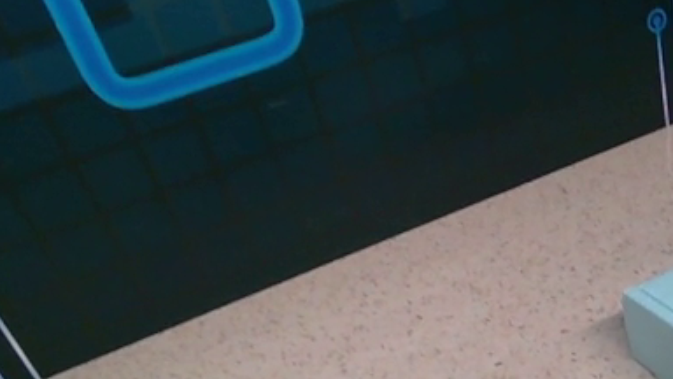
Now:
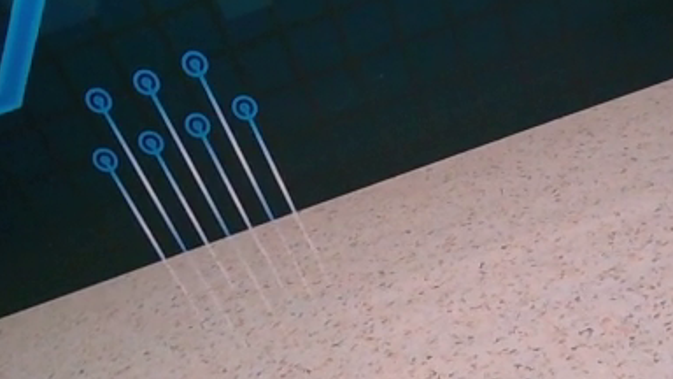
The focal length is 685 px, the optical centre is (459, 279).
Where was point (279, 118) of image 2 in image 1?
[12, 280]
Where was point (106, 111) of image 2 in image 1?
out of view
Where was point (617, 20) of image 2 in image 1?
[392, 161]
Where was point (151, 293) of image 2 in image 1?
out of view
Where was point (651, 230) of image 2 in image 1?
out of view
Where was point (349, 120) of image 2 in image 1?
[102, 276]
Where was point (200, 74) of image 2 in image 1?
out of view
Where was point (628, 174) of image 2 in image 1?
[414, 338]
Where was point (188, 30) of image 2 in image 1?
out of view
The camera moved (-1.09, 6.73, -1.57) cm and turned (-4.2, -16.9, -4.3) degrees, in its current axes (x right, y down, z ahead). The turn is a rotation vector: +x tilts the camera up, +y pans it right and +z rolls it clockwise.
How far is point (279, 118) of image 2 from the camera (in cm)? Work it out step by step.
Match in image 1: (12, 280)
Lens distortion: small
With the camera's turn undone = (12, 280) rotated by (4.2, 16.9, 4.3) degrees = (261, 210)
Disparity in y = 210 - 118 = 92 px
Pixels from centre = 210 - 279 = -69 px
Depth = (focal length * move down - pixels from centre * move ahead) / disparity = (685 * 6.73 - (-69) * (-1.57)) / 92 = (4610.05 - 108.33) / 92 = 4501.72 / 92 = 48.9 cm
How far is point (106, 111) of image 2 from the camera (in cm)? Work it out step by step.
Match in image 1: out of view, so can't triangulate
Depth by eye ~ 47.7 cm
